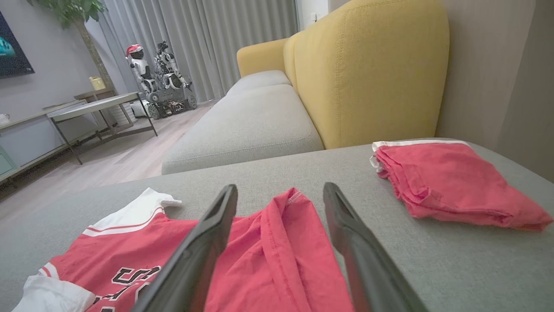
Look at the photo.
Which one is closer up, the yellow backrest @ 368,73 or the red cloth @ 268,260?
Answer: It's the red cloth.
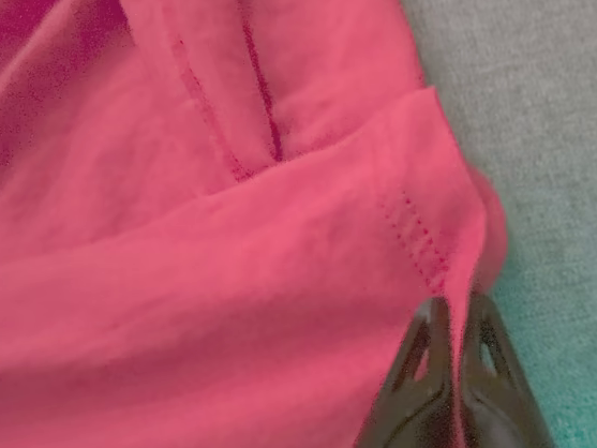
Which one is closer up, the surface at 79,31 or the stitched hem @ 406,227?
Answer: It's the stitched hem @ 406,227.
